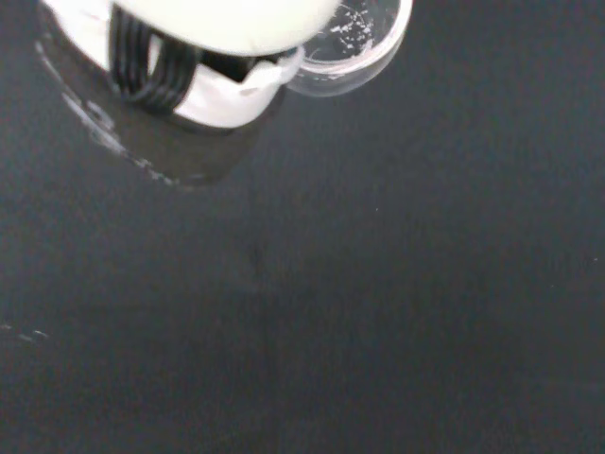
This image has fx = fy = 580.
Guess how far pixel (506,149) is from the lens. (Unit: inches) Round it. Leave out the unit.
14
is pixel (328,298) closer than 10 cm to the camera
No
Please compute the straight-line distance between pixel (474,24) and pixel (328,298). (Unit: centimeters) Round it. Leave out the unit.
23
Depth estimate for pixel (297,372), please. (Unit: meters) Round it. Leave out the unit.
0.27
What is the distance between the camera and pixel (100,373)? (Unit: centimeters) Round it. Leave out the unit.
26
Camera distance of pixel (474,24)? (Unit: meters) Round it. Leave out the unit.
0.39
